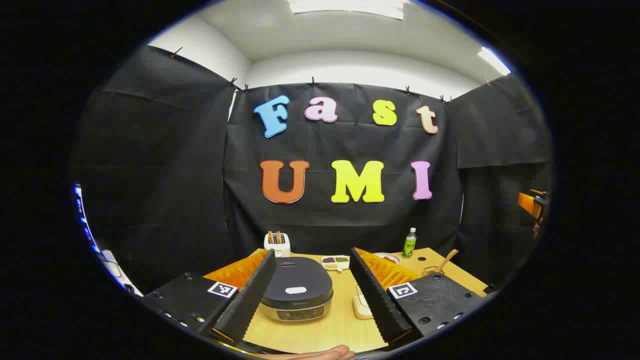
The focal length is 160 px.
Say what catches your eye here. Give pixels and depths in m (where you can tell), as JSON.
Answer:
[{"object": "small plate", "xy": [389, 257]}, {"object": "wooden table", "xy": [330, 325]}, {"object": "white toaster", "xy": [277, 243]}, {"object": "dark rice cooker", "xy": [296, 295], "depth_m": 0.302}, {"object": "green bottle", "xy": [409, 243], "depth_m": 0.687}]

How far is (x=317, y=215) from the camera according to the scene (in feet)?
3.064

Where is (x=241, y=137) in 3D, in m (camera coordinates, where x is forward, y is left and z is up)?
(0.984, 0.533, 0.344)

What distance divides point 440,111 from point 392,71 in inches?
23.83

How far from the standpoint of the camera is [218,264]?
78.2 cm

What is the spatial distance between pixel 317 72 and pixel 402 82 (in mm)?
757

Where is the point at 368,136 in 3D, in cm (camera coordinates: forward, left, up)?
(95.2, -32.7, 32.8)

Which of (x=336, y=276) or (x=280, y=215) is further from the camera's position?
(x=280, y=215)

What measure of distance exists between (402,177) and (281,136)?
2.736ft

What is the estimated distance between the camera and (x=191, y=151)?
71.4 cm

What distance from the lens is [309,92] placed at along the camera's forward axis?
0.996 metres

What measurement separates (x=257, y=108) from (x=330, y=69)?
760 mm

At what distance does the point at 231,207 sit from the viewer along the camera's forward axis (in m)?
0.963

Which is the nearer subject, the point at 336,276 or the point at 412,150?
the point at 336,276

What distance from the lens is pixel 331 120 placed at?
3.195 feet

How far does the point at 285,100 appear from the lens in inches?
39.21

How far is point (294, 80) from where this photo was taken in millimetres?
1088

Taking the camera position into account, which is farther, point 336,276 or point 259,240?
point 259,240
